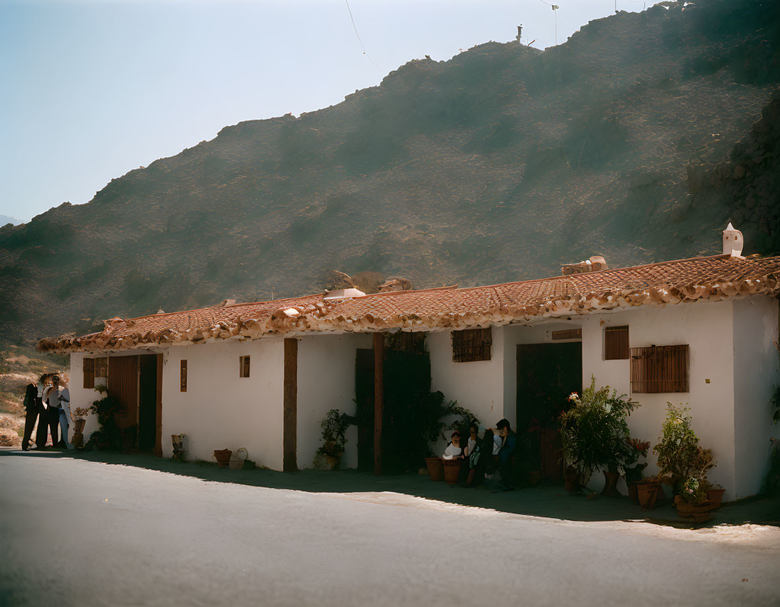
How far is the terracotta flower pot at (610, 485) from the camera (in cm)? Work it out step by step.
Opposite edges: (610, 471), (610, 496)
Physical span ≈ 36.9 cm
Apparent span = 496 − 471 = 25 px
Focal length ≈ 730 px
Distance from the camera = focal length × physical span ÷ apparent span = 730 × 36.9 ÷ 25 = 1077.5 cm
